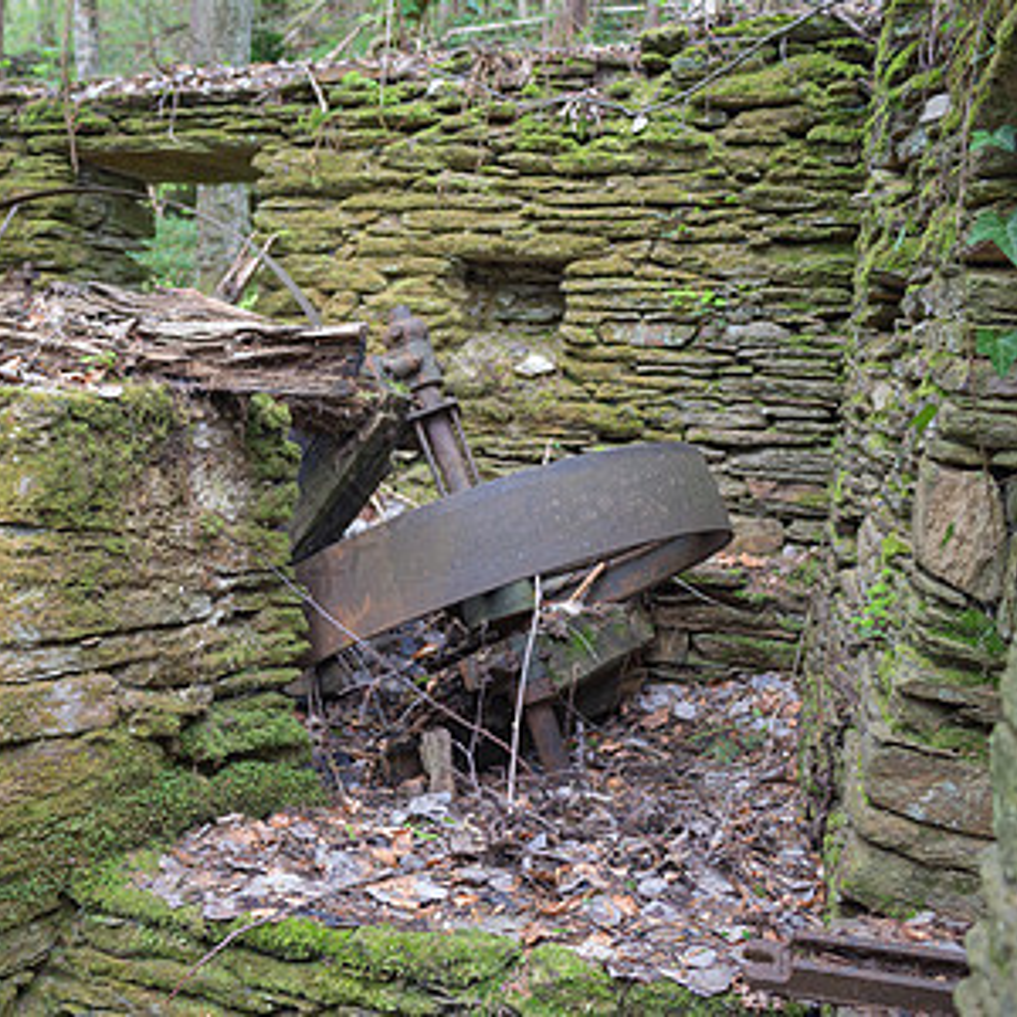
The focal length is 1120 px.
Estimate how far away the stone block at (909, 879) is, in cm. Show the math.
Edge pixels: (834, 861), (975, 907)
Actual span ≈ 33.5 cm
Apparent span = sqrt((975 - 834)^2 + (907 - 861)^2) = 148 px
Depth = focal length * actual span / apparent span = 1120 * 33.5 / 148 = 253.5 cm
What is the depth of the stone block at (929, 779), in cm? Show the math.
Edge pixels: (850, 760), (991, 793)
Actual span ≈ 32.1 cm
Apparent span = sqrt((991 - 850)^2 + (793 - 760)^2) = 145 px
Depth = focal length * actual span / apparent span = 1120 * 32.1 / 145 = 247.9 cm
